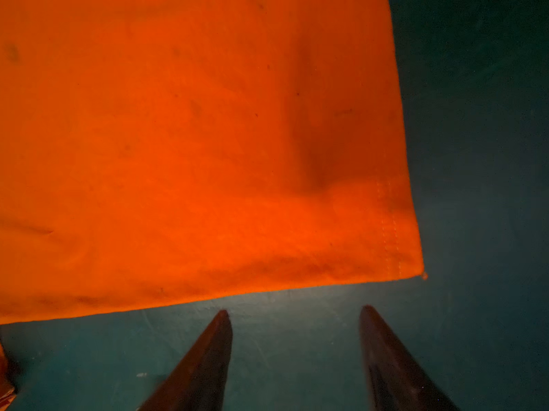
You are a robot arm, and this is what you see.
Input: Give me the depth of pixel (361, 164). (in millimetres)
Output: 129 millimetres
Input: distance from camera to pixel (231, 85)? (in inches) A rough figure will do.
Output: 5 inches
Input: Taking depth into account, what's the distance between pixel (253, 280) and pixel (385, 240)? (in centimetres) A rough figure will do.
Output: 9 centimetres
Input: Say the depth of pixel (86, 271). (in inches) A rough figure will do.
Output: 7 inches
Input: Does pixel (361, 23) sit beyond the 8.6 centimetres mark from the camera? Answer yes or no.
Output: yes
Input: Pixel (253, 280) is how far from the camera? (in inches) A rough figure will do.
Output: 6 inches
